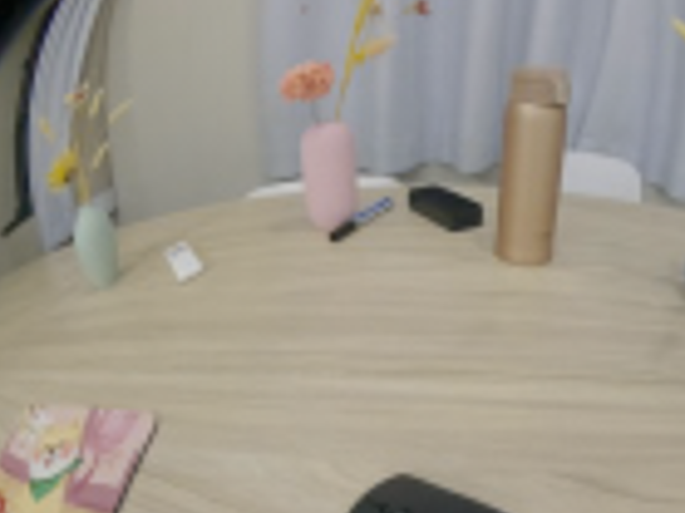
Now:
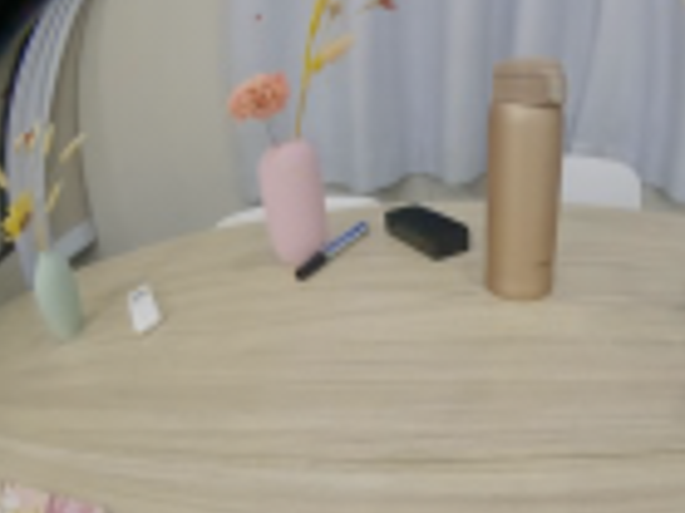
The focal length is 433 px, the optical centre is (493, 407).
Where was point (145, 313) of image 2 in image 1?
[185, 264]
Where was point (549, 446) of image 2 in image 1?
[543, 369]
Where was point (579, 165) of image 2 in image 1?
[584, 160]
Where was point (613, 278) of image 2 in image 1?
[605, 255]
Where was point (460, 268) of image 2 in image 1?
[474, 239]
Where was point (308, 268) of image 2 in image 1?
[340, 233]
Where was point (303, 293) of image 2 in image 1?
[335, 252]
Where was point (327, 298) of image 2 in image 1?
[358, 257]
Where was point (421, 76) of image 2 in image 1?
[441, 71]
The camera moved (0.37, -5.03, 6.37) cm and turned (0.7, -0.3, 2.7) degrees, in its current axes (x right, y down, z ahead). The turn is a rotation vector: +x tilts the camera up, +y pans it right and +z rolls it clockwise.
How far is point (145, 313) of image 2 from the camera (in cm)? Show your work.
In image 1: (185, 264)
Lens distortion: too large to triangulate
Depth by eye: about 36.7 cm
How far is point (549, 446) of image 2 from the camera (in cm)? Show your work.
In image 1: (543, 369)
Lens distortion: small
Without the rotation = (543, 369) rotated by (-0.7, 0.3, -2.7) degrees = (544, 372)
Disparity in y = 372 - 446 = -74 px
Pixels from centre = 372 - 407 = -35 px
Depth = (focal length * move down - pixels from centre * move ahead) / disparity = (433 * (-5.03) - (-35) * 6.37) / (-74) = (-2177.99 - (-222.95)) / (-74) = -1955.04 / (-74) = 26.4 cm
